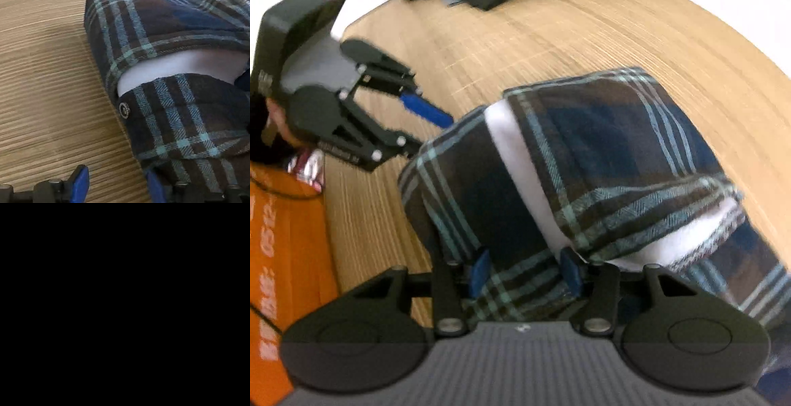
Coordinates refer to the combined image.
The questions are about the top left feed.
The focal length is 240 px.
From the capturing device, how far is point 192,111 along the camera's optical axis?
158 mm

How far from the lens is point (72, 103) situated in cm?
24.5

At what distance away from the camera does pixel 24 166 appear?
197 mm

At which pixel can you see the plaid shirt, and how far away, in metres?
(184, 93), 0.161 metres

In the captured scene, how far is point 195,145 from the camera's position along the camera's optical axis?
15.0 centimetres

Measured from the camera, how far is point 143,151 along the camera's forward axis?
0.16 meters

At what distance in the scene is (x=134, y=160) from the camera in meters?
0.22

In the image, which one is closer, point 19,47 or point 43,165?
point 43,165

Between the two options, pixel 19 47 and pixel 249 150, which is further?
pixel 19 47

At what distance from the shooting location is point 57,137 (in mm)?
221

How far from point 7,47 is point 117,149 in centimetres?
20.2

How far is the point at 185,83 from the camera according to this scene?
0.16 meters

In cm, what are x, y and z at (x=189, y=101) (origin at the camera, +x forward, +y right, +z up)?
(15.9, 4.5, 0.0)

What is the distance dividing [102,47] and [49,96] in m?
0.09

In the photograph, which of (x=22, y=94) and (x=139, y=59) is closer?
(x=139, y=59)

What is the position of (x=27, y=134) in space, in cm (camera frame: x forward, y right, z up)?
(21.7, -9.6, -3.3)

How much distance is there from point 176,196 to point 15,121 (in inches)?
7.45

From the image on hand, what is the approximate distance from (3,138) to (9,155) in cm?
2.0
